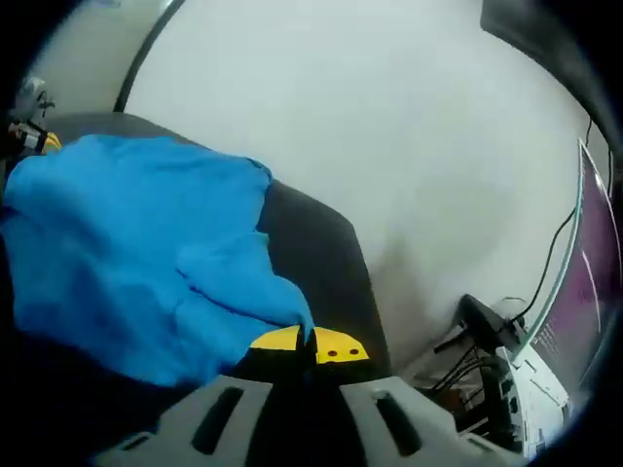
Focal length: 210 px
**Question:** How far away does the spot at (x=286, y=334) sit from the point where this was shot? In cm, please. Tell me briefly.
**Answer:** The spot at (x=286, y=334) sits about 9.6 centimetres away.

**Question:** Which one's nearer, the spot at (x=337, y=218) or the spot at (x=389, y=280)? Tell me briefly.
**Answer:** The spot at (x=337, y=218) is nearer the lens.

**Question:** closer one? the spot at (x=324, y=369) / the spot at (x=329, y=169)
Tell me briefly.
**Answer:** The spot at (x=324, y=369) is closer to the camera.

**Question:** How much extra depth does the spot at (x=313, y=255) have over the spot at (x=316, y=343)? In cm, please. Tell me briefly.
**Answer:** Around 23.6 centimetres deeper.

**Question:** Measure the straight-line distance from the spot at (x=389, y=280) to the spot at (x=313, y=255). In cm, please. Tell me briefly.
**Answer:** Close to 55.3 centimetres.

